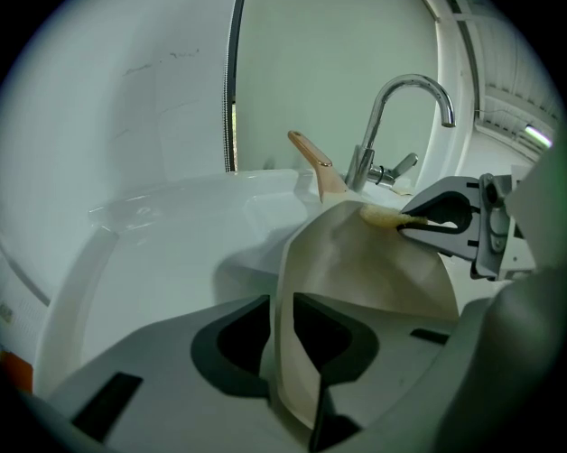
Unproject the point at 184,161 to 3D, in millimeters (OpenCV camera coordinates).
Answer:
(-152, -101, 171)

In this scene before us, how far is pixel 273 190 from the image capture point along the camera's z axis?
0.781 ft

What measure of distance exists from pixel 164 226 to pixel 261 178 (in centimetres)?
17.3

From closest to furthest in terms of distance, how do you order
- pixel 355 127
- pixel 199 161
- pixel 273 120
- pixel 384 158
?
pixel 199 161, pixel 273 120, pixel 355 127, pixel 384 158

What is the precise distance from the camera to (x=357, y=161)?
0.782 feet

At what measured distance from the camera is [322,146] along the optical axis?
0.407m

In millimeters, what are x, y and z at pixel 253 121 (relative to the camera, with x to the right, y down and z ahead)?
(-78, -274, 299)

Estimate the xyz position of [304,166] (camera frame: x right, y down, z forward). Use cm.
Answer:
(7.0, -19.7, 42.4)

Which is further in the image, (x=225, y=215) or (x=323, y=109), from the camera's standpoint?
(x=323, y=109)

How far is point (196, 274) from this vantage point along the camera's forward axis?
125 mm

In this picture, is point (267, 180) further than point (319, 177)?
Yes

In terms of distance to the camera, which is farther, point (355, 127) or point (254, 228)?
point (355, 127)

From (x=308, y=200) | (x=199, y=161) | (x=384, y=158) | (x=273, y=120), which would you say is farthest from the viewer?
(x=384, y=158)

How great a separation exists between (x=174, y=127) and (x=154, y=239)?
0.163 m

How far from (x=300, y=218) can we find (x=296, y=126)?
0.309 meters

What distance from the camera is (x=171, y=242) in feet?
0.495

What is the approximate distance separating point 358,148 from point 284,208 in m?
0.193

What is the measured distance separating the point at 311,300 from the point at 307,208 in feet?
0.539

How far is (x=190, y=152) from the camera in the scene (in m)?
0.169

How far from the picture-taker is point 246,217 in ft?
0.660

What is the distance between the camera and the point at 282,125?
0.330 metres

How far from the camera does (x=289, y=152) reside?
1.253 feet

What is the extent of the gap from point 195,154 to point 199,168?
0.022m
